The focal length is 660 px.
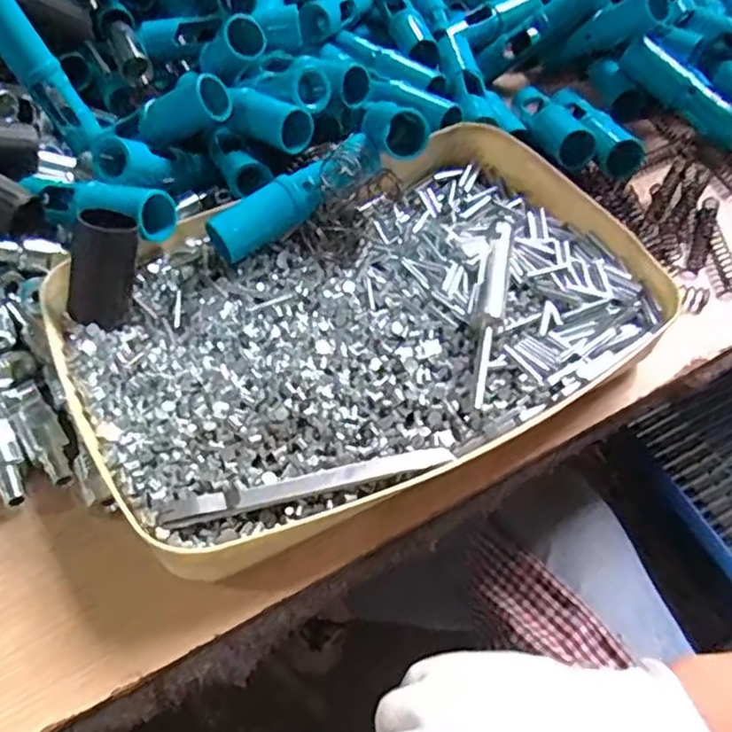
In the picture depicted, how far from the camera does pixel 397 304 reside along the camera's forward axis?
39.7 cm

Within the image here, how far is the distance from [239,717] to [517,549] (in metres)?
0.50

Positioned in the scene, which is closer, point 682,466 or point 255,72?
point 255,72

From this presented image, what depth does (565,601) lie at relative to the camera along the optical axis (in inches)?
18.24

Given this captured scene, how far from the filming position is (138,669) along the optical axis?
0.30 metres

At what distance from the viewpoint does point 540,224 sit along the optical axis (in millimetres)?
447

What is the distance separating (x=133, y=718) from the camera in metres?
0.30

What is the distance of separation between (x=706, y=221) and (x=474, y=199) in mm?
175

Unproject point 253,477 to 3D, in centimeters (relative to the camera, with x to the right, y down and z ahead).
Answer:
(-5.3, 5.3, 31.5)

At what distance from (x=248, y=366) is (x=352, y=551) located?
4.46 inches

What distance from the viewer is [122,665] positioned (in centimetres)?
30.6

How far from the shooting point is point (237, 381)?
0.35m

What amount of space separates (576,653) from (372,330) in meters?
0.26

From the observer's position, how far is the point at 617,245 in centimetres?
41.4

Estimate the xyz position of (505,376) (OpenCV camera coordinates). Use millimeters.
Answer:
(76, 6, 361)

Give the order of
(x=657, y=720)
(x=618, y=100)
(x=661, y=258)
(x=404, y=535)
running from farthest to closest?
(x=618, y=100)
(x=661, y=258)
(x=404, y=535)
(x=657, y=720)

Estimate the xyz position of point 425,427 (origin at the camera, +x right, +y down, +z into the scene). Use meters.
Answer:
(0.030, 0.031, 0.337)

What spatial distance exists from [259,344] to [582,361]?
0.18 m

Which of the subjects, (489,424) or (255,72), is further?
(255,72)

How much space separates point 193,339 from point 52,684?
184mm

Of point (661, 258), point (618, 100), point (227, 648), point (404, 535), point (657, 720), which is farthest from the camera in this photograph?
point (618, 100)

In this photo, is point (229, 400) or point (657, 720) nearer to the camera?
point (657, 720)

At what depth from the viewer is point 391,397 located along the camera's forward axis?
1.143 feet
